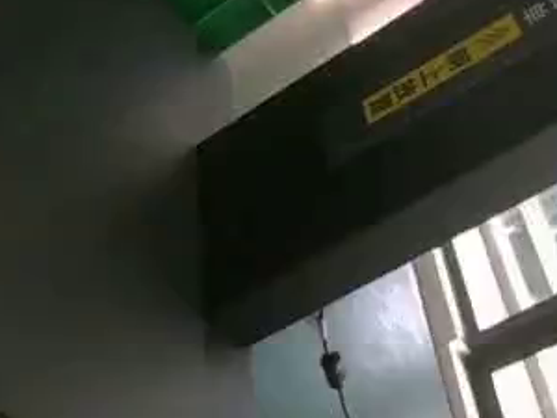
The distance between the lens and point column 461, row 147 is 39 cm.
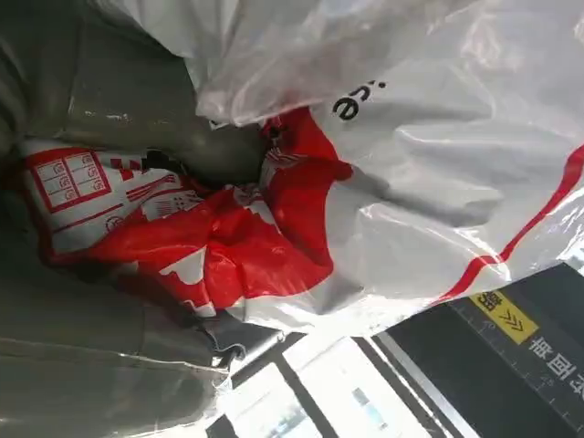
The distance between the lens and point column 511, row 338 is 29 cm.
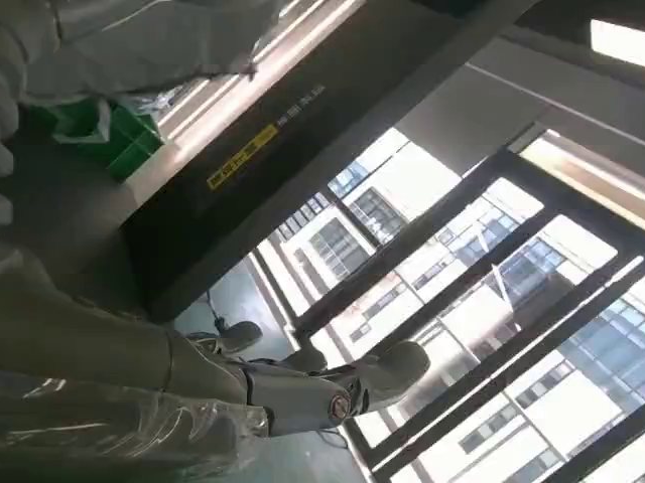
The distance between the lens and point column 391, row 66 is 41 cm.
